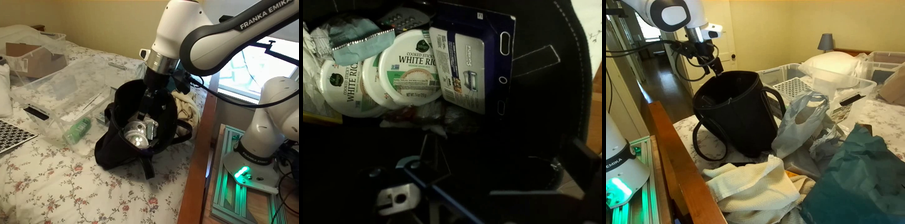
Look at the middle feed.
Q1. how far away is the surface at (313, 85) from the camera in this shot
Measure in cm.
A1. 36.9

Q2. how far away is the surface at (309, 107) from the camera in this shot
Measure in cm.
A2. 37.5

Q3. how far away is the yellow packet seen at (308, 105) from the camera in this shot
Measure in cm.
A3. 37.3

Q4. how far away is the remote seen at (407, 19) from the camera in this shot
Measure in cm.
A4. 30.6

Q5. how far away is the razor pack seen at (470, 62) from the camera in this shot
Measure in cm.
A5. 31.2

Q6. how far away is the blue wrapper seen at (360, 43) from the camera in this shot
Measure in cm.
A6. 30.7

